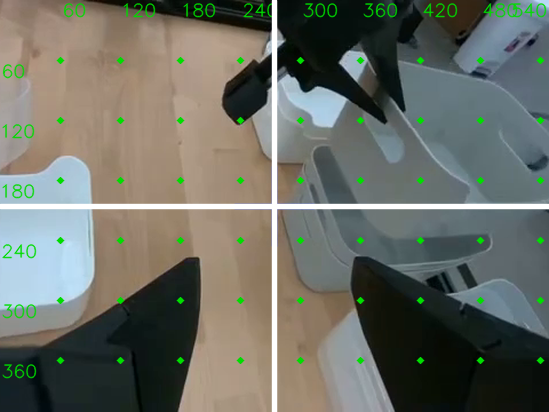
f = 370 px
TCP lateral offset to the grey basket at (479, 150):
9.8 inches right
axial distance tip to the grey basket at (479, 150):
11.7 inches
